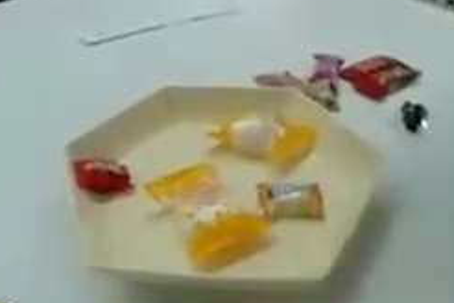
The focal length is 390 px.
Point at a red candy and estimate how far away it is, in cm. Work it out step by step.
Position in the image: (98, 176)
Endpoints: (74, 177), (130, 177)
Size in pixels = 130 − 74 = 56 px
Actual size ≈ 3.9 cm
Distance = focal length × actual size / size in pixels = 390 × 3.9 / 56 = 27.2 cm
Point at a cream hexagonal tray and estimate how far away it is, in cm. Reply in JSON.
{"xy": [157, 137], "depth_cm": 32.1}
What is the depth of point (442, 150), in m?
0.321
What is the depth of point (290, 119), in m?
0.327
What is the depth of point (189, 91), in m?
0.338
